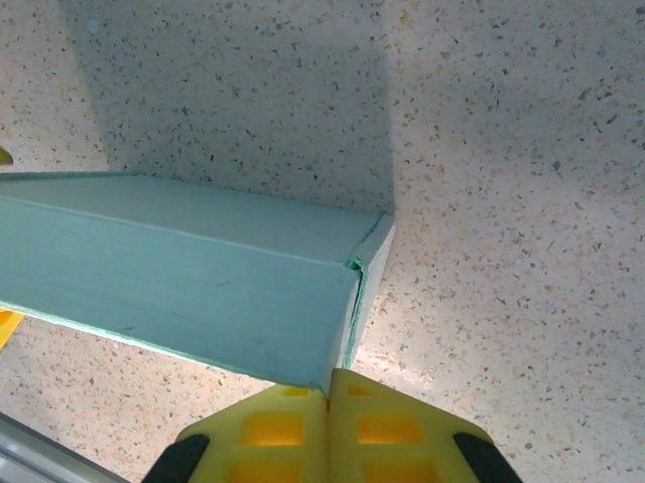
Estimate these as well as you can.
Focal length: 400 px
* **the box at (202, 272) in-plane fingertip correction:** 3 centimeters to the left and 2 centimeters up.
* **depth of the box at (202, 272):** 10 centimeters.
